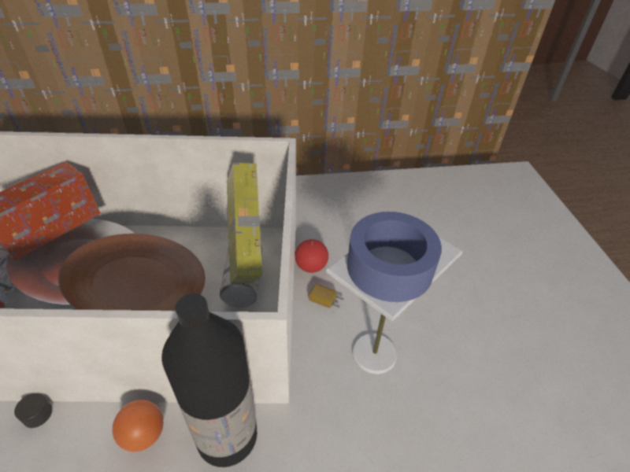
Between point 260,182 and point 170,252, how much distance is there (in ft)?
0.723

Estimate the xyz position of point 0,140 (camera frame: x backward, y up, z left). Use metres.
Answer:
(-0.797, 0.173, 0.569)

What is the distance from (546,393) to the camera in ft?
2.297

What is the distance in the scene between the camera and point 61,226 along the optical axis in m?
0.795

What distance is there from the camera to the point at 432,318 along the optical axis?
79.8cm

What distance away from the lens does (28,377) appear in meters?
0.616

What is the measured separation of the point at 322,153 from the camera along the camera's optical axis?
124.5 cm

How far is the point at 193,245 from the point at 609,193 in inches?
92.77

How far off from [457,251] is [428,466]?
12.05 inches

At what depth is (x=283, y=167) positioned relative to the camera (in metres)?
0.841

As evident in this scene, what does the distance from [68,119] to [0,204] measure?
0.425 m

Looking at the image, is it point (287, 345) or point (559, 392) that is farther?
point (559, 392)

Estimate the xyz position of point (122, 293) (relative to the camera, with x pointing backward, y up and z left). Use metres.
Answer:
(-0.678, -0.088, 0.296)

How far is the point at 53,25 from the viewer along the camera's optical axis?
924mm

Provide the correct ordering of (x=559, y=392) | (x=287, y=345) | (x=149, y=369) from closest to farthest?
(x=287, y=345)
(x=149, y=369)
(x=559, y=392)

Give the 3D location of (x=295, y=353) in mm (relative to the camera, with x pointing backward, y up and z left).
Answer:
(-738, -197, 32)

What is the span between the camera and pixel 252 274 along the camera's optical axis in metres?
0.680

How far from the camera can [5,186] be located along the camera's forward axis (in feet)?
2.852

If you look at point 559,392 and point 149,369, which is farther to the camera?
point 559,392

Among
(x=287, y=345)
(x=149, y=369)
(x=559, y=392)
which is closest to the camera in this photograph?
(x=287, y=345)

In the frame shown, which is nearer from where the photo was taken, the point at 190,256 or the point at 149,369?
the point at 149,369

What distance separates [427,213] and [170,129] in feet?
2.215

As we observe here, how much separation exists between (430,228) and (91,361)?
477mm
